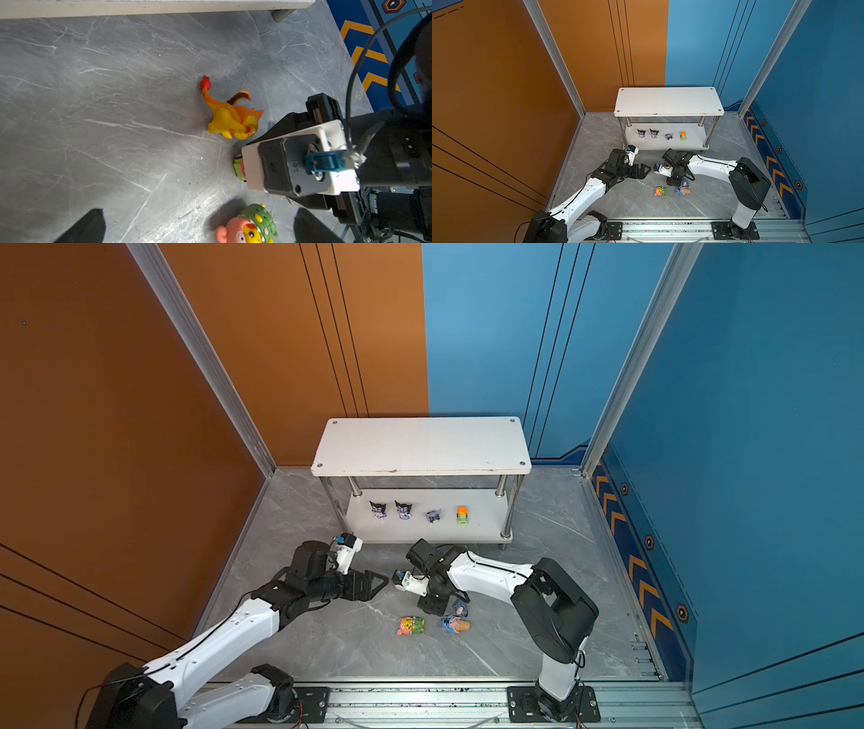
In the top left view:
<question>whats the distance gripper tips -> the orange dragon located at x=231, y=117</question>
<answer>13.6 cm</answer>
